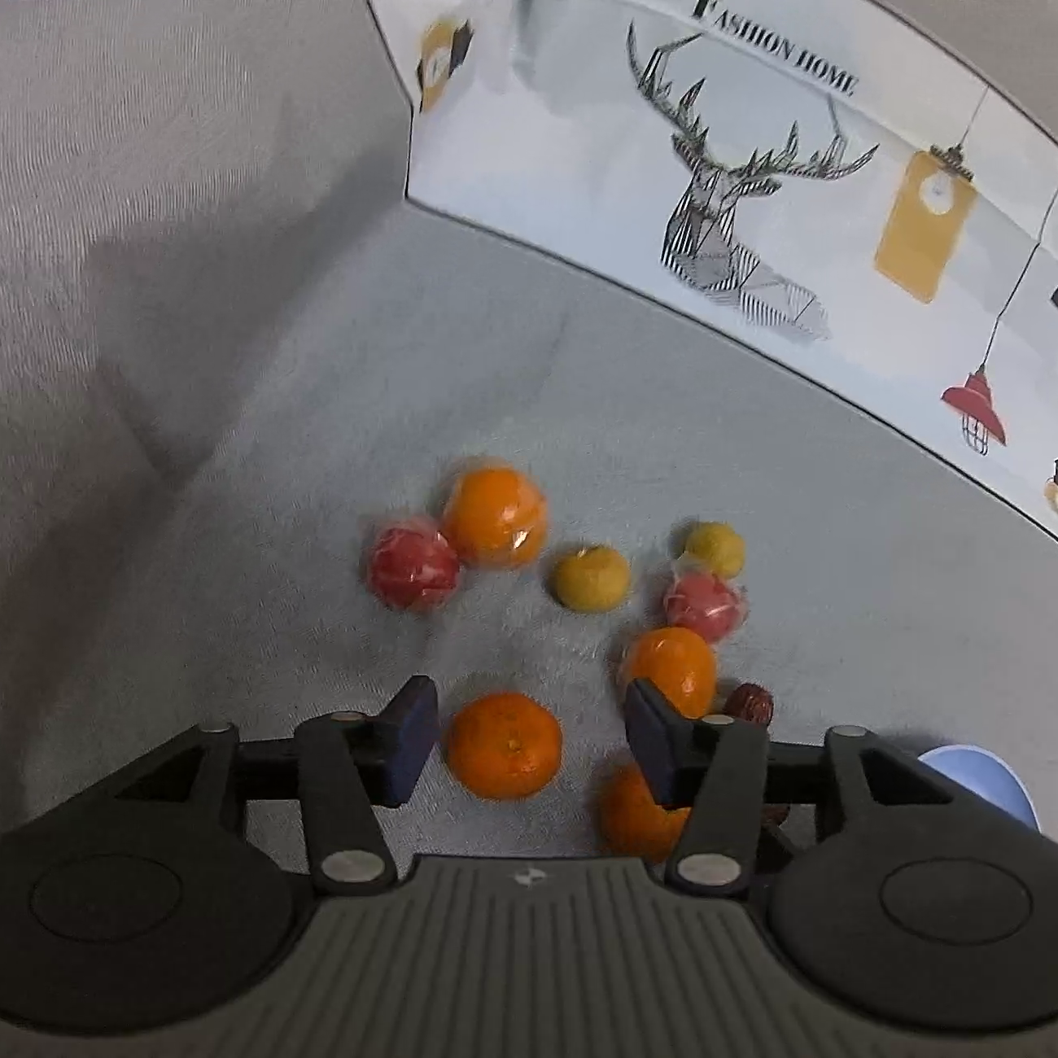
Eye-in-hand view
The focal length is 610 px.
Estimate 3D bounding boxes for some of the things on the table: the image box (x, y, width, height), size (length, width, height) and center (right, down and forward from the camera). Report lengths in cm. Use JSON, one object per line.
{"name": "red wrapped fruit", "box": [365, 517, 96, 95], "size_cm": [3.2, 2.8, 2.5], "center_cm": [-4.3, 1.6, 21.4]}
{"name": "small yellow-green fruit", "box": [552, 546, 78, 67], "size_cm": [2.7, 2.2, 1.9], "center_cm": [2.3, 2.1, 23.3]}
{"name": "red wrapped fruit", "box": [663, 569, 84, 74], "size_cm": [3.2, 2.4, 2.2], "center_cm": [6.9, 3.3, 23.9]}

